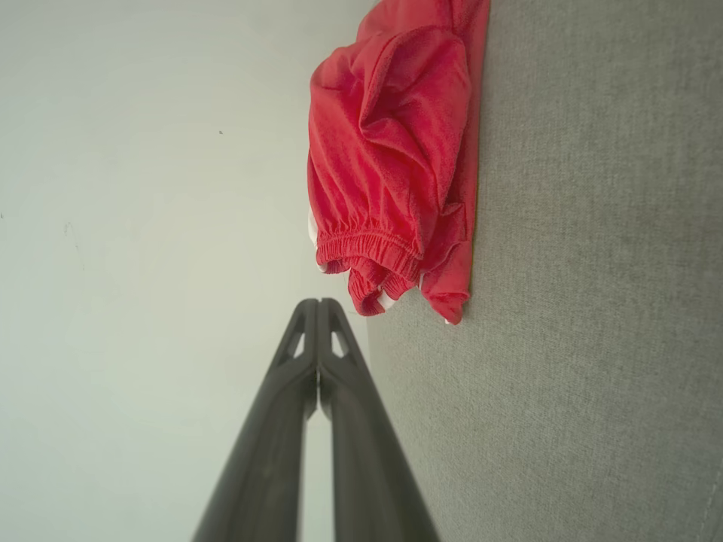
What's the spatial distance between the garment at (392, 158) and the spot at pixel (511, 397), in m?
I get 0.14m.
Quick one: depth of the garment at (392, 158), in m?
Depth: 0.18m.
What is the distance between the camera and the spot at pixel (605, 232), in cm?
14cm from the camera.
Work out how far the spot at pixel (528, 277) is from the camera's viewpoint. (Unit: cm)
Depth: 18cm.
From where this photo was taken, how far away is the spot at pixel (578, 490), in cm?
18cm.
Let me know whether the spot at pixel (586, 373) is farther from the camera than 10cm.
yes
